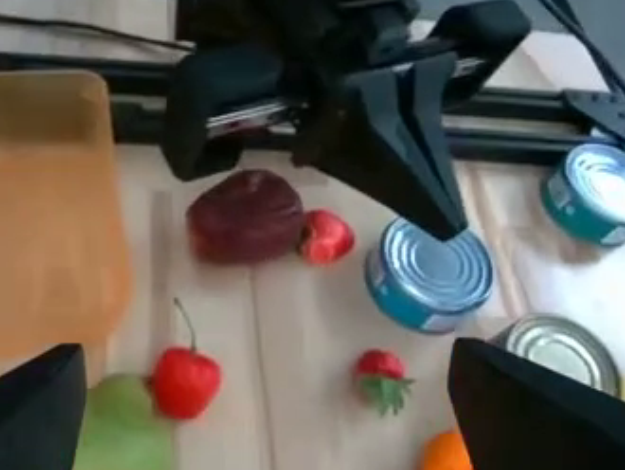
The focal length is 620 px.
Q1. To drag the small red fruit at 186,376 toward the centre of the photo, which way should it be pulled, left or right? Format: JSON
A1. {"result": "right"}

Q2. Which side of centre would the small red fruit at 186,376 appear on in a copy of this photo wrongly mirrored left-to-right twice, right or left? Format: JSON
A2. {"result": "left"}

